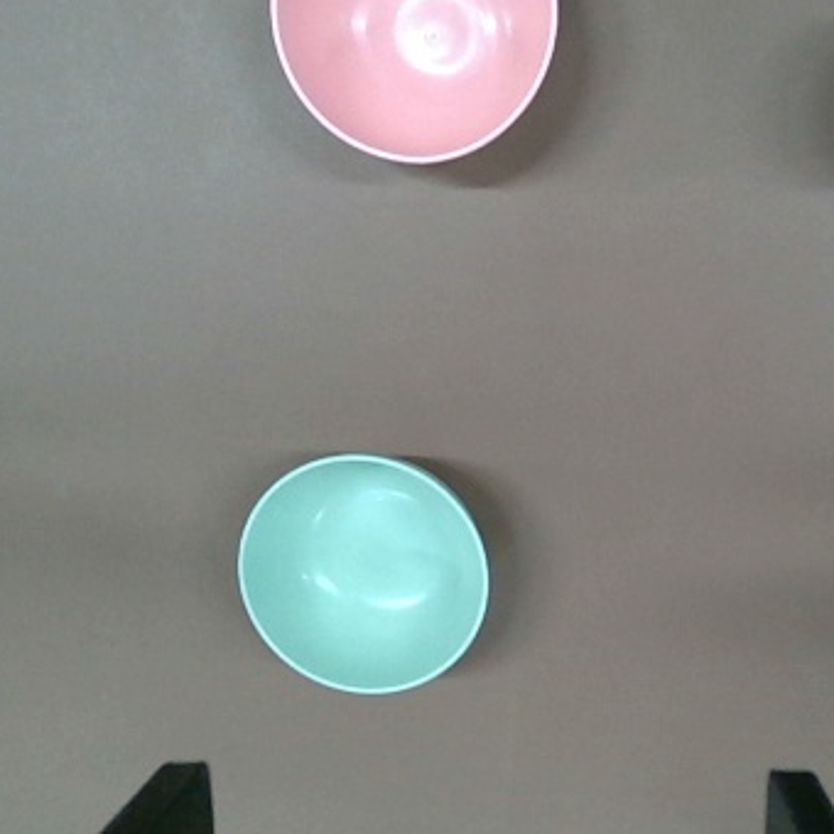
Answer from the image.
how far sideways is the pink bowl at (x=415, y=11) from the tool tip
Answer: 2.3 inches left.
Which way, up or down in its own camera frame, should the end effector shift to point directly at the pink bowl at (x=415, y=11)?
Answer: Up.
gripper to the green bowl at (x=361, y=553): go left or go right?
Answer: Left.
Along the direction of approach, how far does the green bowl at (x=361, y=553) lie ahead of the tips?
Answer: 15.4 inches.
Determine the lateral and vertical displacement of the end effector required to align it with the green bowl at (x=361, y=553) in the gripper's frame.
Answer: 4.0 inches left; 1.9 inches down.
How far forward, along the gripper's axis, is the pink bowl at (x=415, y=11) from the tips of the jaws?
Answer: 13.7 inches.
